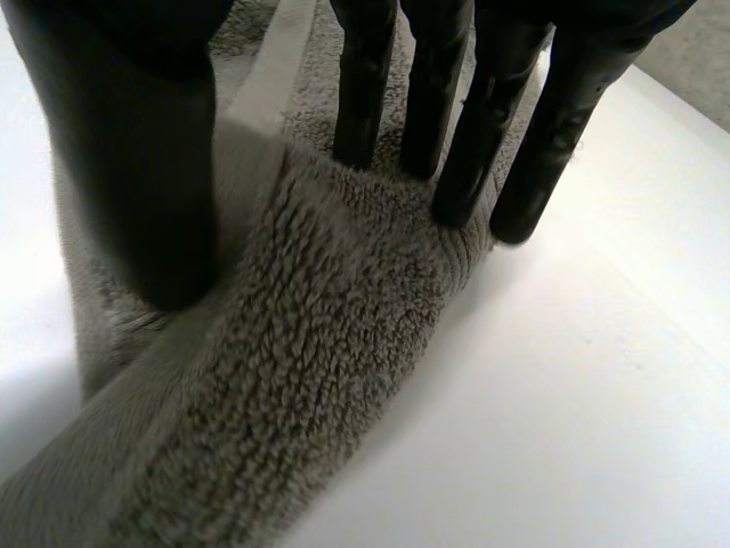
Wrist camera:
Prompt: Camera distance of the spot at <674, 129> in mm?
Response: 492

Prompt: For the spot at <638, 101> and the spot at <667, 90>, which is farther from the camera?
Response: spot at <667, 90>

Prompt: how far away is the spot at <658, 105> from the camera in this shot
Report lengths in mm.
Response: 536

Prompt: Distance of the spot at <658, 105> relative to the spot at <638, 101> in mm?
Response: 37

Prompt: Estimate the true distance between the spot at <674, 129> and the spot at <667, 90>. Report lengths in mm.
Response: 154

